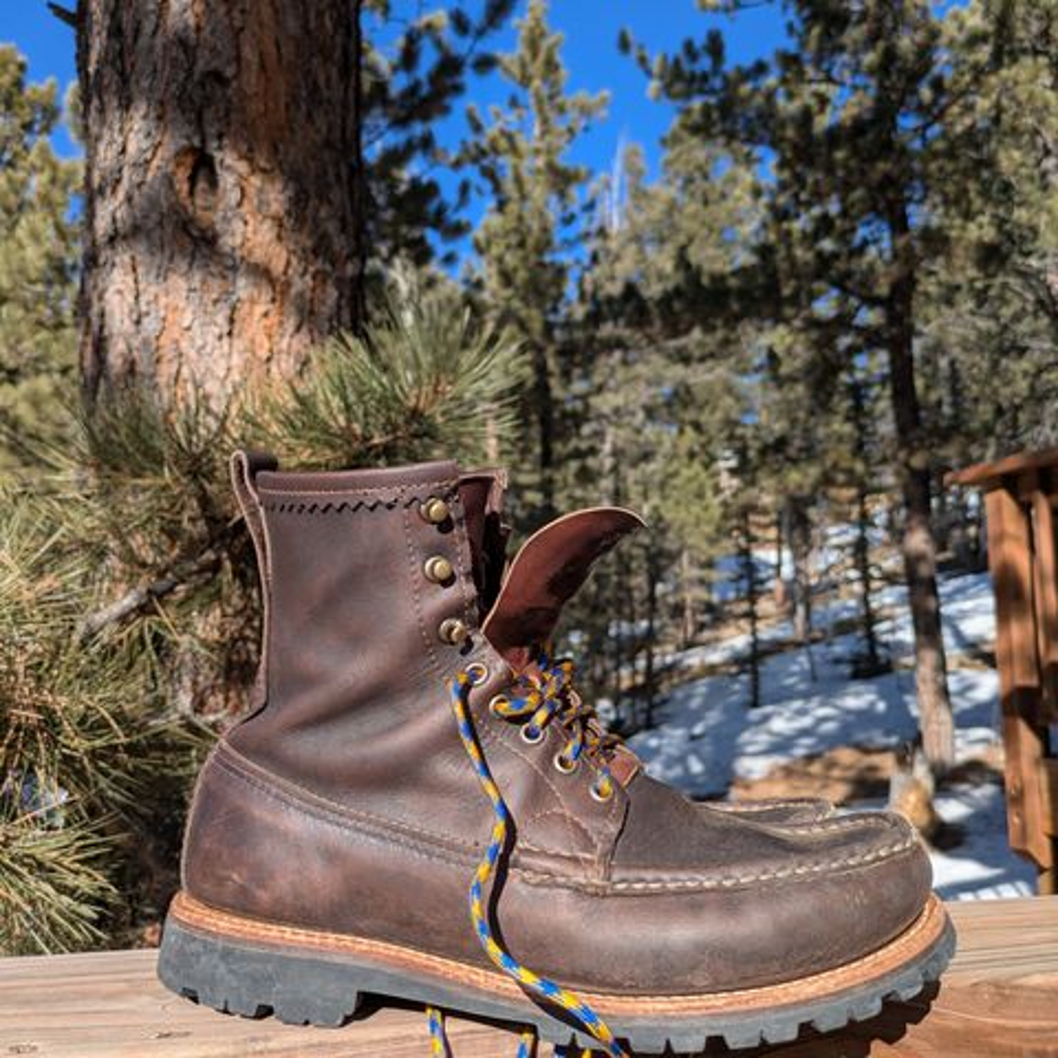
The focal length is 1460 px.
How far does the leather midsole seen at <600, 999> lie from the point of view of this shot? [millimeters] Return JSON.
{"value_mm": 537}
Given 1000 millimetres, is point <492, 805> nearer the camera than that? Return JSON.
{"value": true}
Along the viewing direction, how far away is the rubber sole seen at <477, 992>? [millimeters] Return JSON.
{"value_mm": 547}
